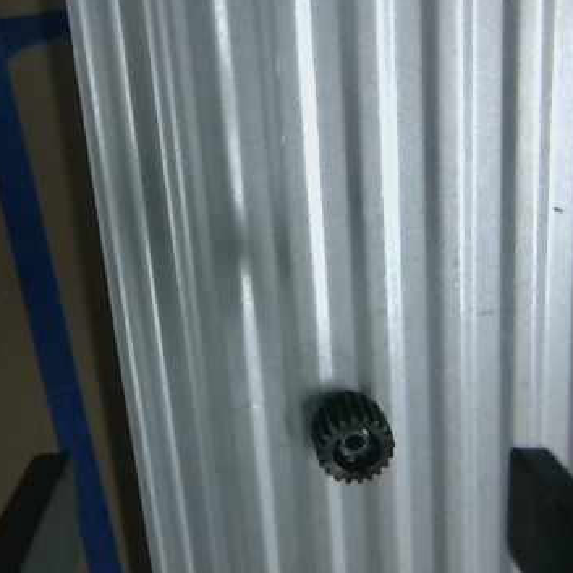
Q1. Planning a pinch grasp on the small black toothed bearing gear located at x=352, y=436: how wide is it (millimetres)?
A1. 21 millimetres

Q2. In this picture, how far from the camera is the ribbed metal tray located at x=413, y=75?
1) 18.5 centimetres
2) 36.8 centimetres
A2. 1

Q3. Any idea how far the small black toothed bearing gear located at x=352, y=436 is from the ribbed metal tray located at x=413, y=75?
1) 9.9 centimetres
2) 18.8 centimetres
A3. 1

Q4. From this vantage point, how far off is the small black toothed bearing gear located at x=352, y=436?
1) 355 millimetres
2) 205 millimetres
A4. 2

